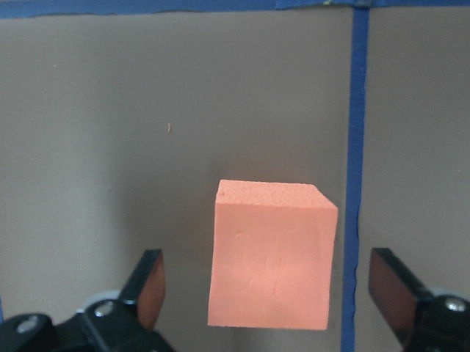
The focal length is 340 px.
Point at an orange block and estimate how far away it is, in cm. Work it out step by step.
Position in the image: (275, 229)
Edges: (213, 251), (331, 259)
Size in pixels = √((331 − 213)² + (259 − 251)²) = 118 px
Actual size ≈ 5.6 cm
Distance = focal length × actual size ÷ size in pixels = 340 × 5.6 ÷ 118 = 16.1 cm
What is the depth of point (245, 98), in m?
0.21
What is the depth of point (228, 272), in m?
0.16
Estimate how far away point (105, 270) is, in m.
0.22
